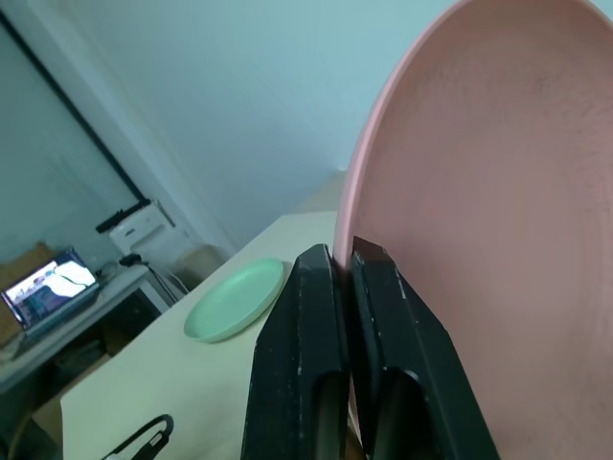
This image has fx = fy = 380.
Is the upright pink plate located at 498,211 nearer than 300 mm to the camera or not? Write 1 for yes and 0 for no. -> 1
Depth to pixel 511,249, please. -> 138 mm.
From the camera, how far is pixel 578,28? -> 137 mm.
